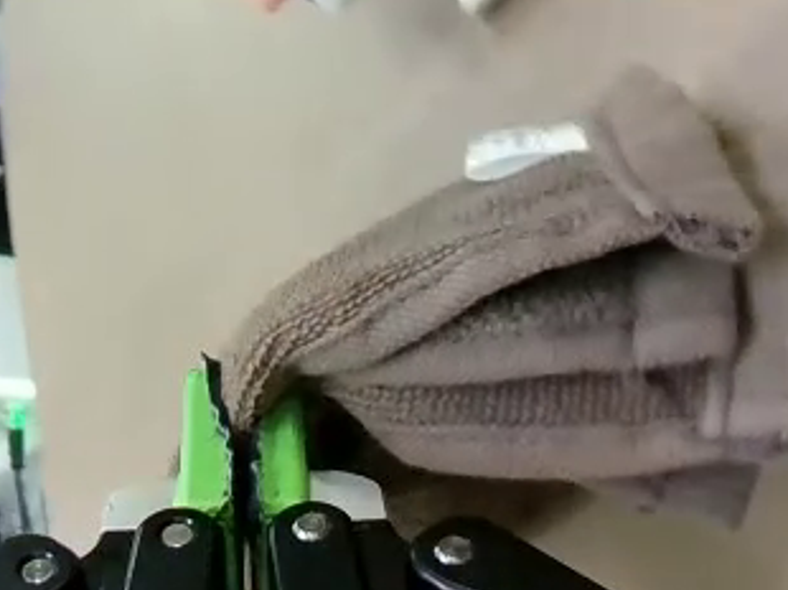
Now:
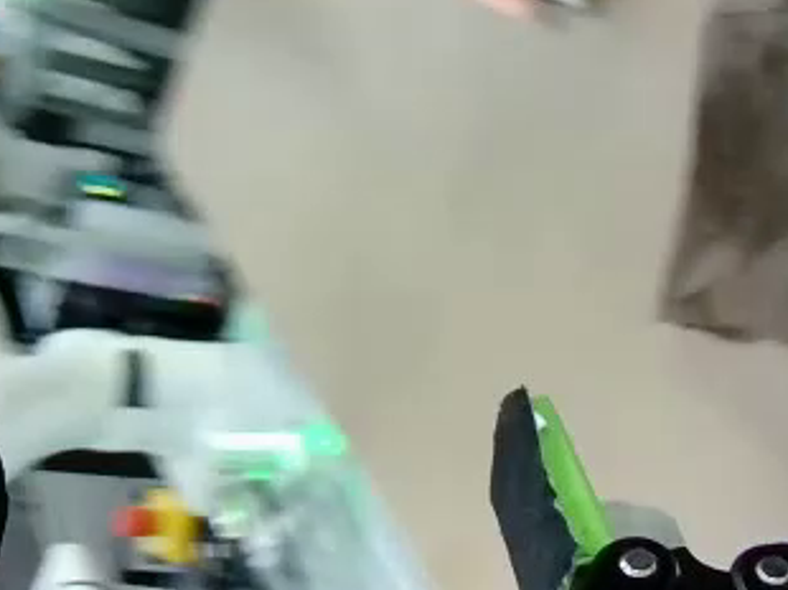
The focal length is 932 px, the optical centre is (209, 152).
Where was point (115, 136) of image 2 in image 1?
out of view
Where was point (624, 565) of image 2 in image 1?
on the gripper
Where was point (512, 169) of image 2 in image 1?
[301, 243]
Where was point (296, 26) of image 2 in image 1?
out of view
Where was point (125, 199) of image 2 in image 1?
hidden
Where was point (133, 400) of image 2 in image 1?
out of view
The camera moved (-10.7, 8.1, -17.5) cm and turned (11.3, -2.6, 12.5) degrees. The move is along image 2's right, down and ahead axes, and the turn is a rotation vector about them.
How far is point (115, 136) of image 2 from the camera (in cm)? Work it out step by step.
In image 1: out of view, so can't triangulate
Depth by eye ~ 237.5 cm
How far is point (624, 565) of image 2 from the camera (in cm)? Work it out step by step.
In image 1: it moves with the camera, so can't triangulate
Depth by eye ~ 8.8 cm
